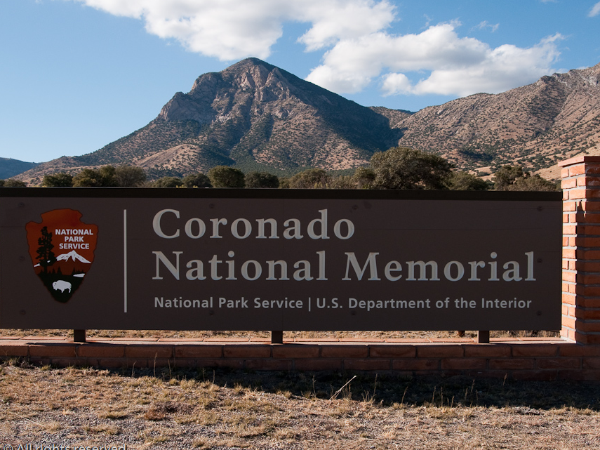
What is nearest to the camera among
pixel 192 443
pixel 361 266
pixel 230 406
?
pixel 192 443

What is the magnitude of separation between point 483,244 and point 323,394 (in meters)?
2.17

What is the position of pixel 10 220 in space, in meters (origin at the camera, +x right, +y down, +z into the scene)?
(-2.90, -0.05, 4.75)

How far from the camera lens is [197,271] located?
4.74m

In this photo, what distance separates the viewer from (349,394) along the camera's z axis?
4.03 metres

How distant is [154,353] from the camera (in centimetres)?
469

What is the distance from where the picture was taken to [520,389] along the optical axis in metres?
4.40

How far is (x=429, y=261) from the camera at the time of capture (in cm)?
474

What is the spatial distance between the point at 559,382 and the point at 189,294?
375 centimetres

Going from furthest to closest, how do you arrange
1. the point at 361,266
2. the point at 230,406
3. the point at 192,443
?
1. the point at 361,266
2. the point at 230,406
3. the point at 192,443

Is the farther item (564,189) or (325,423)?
(564,189)

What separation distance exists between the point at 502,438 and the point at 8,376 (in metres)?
4.25

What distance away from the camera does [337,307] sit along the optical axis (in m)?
4.71

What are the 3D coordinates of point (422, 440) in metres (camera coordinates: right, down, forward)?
(0.88, 1.54, 3.37)

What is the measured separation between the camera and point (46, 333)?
6.38 metres

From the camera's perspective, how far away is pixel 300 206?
475 centimetres

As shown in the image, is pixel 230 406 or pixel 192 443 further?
pixel 230 406

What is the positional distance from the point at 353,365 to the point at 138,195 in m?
2.73

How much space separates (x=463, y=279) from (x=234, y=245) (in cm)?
233

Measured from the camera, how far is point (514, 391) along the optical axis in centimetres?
435

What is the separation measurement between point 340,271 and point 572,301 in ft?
7.68

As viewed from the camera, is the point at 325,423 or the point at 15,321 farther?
the point at 15,321

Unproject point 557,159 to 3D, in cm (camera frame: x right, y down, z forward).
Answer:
(3854, -977, 7010)
